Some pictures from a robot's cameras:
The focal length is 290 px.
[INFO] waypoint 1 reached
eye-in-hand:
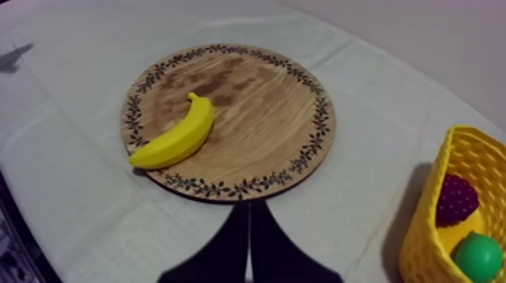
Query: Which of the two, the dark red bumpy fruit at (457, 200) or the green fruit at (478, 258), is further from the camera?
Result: dark red bumpy fruit
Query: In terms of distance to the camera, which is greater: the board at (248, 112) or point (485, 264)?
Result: board at (248, 112)
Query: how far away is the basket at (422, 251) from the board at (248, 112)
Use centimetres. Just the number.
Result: 28.6
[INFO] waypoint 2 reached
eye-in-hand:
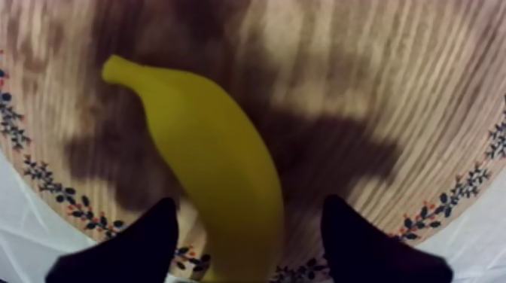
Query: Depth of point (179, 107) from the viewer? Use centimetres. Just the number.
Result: 9.3
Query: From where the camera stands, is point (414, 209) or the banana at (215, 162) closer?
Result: banana at (215, 162)
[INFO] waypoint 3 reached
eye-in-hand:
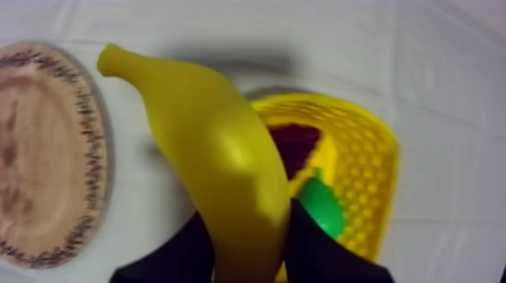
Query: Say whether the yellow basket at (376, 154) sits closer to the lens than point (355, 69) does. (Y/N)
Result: Y
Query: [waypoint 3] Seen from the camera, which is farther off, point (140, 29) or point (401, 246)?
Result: point (401, 246)
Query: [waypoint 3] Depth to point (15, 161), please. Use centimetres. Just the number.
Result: 28.8
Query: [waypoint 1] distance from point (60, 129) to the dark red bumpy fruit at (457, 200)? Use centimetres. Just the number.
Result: 55.7
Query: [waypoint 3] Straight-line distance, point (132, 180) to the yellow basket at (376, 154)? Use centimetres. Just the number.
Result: 28.1
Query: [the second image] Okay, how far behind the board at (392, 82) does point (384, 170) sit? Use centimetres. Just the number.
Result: 2.0
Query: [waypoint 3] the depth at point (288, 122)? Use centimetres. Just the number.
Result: 33.0
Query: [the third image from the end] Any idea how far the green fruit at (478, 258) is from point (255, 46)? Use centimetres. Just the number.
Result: 49.6
